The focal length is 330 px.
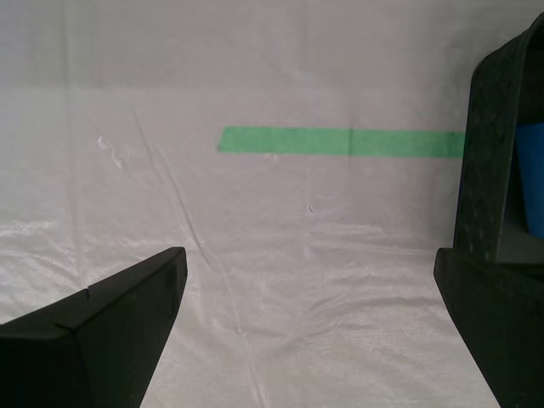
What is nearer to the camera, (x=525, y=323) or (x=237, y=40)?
(x=525, y=323)

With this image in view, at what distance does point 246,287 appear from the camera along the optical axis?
258mm

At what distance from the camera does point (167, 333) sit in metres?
0.093

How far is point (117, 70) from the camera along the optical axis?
239mm

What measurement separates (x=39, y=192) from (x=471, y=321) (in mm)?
290

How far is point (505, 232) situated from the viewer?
0.246 m

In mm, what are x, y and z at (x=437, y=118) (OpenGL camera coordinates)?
(114, 64, -238)

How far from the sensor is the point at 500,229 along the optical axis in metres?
0.191

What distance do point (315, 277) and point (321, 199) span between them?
2.37 inches

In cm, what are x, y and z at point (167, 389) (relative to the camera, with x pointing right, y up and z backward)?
(-9.1, -15.0, -27.1)

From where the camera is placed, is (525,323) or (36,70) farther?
(36,70)

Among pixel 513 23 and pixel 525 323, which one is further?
pixel 513 23

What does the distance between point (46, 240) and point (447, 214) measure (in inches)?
12.14

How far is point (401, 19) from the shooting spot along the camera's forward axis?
0.752ft

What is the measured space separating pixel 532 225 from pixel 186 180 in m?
0.254

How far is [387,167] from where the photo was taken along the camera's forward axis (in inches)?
9.58

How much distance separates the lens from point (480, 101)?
22.1cm

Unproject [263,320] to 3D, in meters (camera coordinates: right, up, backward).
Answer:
(-0.012, -0.089, -0.261)

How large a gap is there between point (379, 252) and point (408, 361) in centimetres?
9.3

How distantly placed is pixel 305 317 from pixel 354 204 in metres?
0.095

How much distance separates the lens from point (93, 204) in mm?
253
